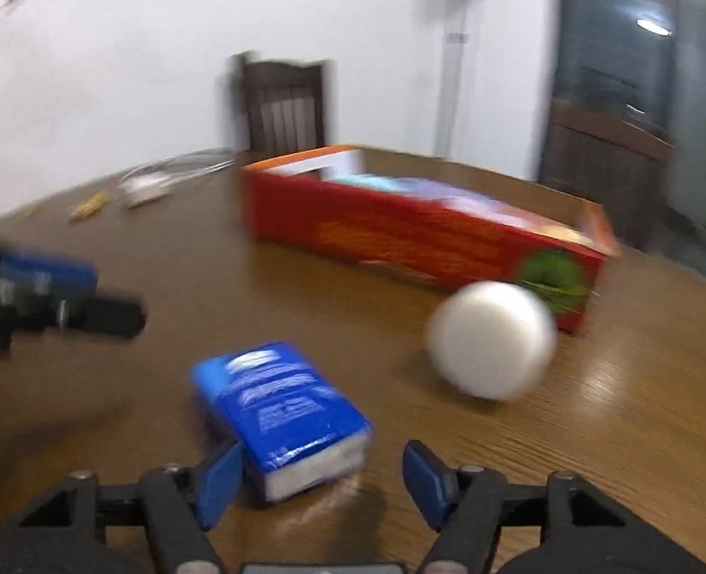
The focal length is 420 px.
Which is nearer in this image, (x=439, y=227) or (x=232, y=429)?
(x=232, y=429)

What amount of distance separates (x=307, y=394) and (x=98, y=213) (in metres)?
0.487

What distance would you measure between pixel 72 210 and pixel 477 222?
21.27 inches

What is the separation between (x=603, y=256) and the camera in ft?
0.876

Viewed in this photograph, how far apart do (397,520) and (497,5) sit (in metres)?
2.031

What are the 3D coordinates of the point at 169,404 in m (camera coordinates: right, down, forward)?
(-0.095, 0.059, 0.198)

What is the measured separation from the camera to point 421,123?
1.904m

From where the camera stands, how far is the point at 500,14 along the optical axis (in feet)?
4.975

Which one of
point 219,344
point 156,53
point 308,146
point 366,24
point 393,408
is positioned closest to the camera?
point 393,408

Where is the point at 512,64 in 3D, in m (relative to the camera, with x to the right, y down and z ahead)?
(0.709, -1.010, 1.596)

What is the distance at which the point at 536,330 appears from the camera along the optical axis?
7.91 inches

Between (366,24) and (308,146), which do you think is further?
(366,24)

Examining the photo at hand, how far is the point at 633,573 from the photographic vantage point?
1.73 inches

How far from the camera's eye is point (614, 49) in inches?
55.93

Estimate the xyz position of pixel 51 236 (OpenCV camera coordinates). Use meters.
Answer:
(-0.366, -0.077, 0.420)

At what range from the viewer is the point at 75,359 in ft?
0.727

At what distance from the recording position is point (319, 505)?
0.511ft

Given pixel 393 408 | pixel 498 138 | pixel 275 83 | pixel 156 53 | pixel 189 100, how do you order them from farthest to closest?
pixel 498 138, pixel 275 83, pixel 189 100, pixel 156 53, pixel 393 408

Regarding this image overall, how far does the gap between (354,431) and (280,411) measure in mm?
27

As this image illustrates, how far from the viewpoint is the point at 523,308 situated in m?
0.205

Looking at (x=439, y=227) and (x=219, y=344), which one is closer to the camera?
(x=219, y=344)

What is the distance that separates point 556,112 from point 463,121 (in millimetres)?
789

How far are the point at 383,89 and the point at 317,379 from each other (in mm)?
1643
